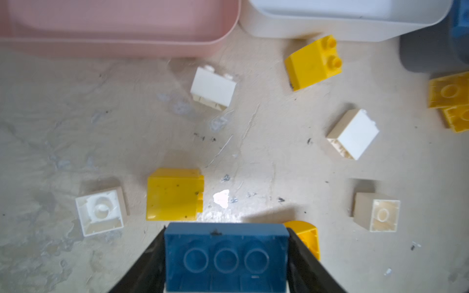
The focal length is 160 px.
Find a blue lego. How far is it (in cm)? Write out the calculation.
Location: (220, 256)
Edge pixels: (165, 256), (287, 258)
Size in pixels = √((287 - 165)² + (258 - 256)²) = 122 px
True size ≈ 5.6 cm
Distance = focal length × true size / size in pixels = 160 × 5.6 / 122 = 7.3 cm
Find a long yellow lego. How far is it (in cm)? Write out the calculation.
Location: (315, 63)
Edge pixels: (306, 45), (321, 80)
Size in pixels = √((321 - 306)² + (80 - 45)²) = 38 px
True size ≈ 3.2 cm
Distance = focal length × true size / size in pixels = 160 × 3.2 / 38 = 13.5 cm
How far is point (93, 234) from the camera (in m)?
0.149
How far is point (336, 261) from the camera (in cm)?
18.7
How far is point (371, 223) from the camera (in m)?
0.164
